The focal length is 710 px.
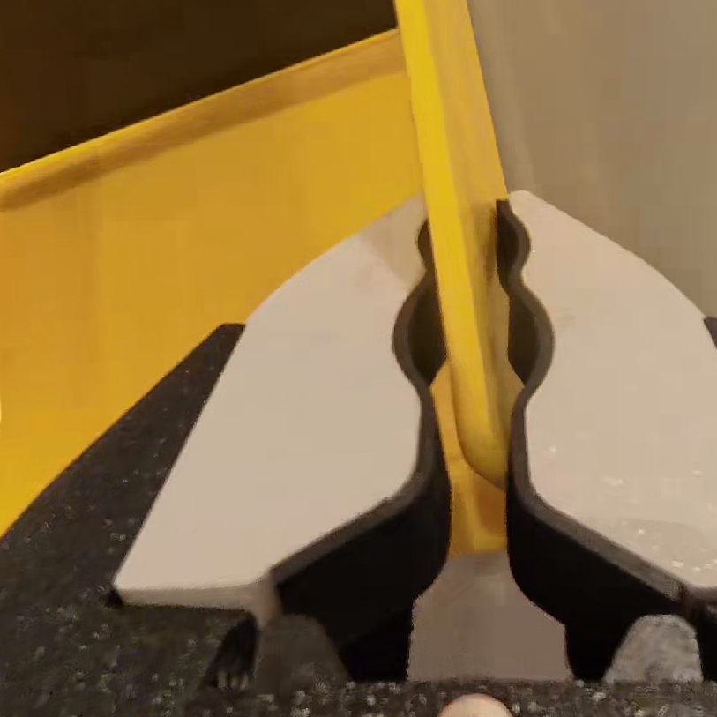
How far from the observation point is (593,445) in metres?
0.077

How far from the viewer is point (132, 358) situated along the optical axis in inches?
9.71

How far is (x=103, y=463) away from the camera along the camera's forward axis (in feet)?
0.282

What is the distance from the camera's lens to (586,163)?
0.606 feet

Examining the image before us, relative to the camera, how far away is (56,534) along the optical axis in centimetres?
8.0

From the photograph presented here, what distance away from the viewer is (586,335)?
92mm

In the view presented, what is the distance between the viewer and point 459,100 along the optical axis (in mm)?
128
